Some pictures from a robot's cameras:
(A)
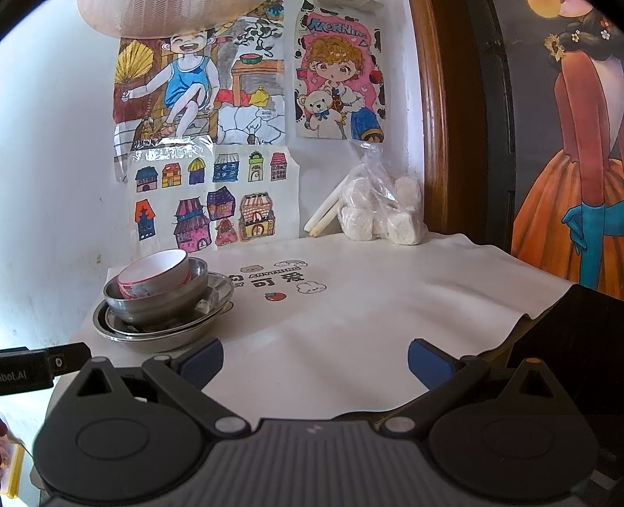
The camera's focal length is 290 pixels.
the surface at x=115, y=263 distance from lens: 492 mm
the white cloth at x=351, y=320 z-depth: 311 mm
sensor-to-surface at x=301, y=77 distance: 555 mm
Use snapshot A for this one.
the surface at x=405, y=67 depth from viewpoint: 647 mm
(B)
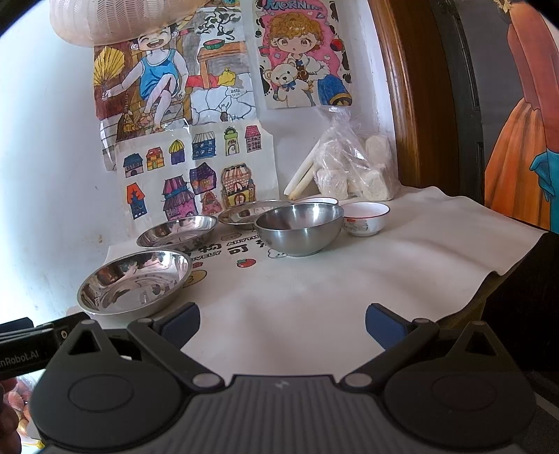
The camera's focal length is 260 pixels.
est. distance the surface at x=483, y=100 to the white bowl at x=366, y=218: 600 mm
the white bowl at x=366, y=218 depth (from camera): 352 mm
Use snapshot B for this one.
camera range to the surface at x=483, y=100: 485 mm
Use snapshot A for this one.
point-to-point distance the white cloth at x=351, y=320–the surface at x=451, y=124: 607 mm
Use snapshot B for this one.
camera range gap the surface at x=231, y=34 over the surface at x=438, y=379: 413 mm
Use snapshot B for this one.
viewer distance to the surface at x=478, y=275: 209 mm
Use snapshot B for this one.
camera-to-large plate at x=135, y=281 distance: 317 mm
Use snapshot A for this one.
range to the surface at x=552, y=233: 590 mm
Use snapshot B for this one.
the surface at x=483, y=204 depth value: 621 mm
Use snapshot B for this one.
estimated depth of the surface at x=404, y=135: 594 mm
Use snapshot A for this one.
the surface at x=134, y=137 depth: 442 mm
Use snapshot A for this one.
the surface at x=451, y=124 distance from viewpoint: 612 mm
